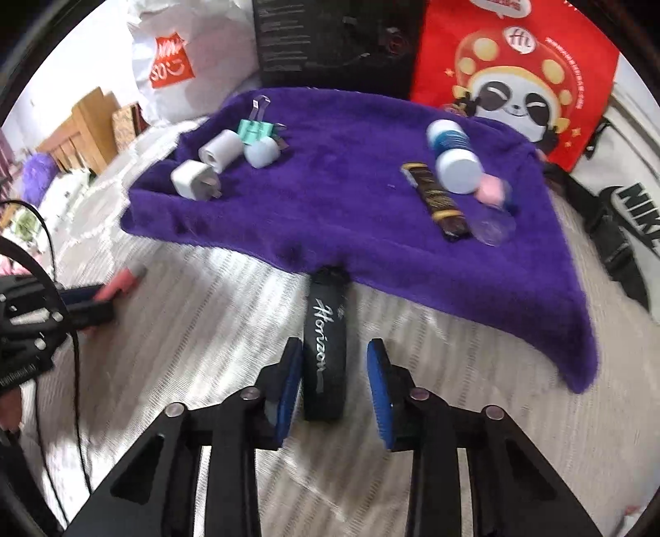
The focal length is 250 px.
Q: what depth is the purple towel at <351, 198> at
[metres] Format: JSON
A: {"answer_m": 0.176}
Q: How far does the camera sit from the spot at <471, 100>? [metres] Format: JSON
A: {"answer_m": 0.194}
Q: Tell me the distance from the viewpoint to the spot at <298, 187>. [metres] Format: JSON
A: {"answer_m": 0.182}
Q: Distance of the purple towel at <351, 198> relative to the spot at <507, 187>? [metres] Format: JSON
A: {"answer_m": 0.132}
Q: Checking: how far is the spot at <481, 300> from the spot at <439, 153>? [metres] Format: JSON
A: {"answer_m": 0.135}
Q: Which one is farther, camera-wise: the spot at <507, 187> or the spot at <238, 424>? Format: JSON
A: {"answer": "spot at <507, 187>"}
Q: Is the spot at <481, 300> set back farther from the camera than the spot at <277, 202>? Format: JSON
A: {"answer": false}
